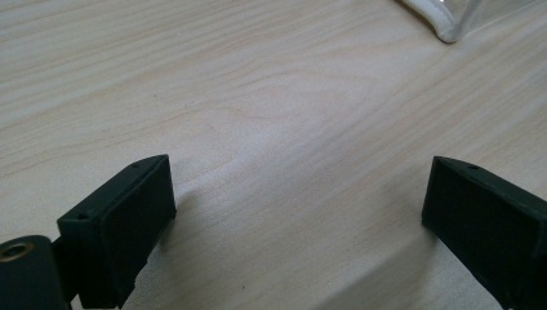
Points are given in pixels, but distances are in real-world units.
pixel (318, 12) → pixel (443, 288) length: 13.4 centimetres
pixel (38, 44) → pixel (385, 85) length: 16.6 centimetres
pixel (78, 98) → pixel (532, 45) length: 21.2 centimetres
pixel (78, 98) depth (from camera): 11.9 centimetres
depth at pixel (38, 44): 13.5 centimetres
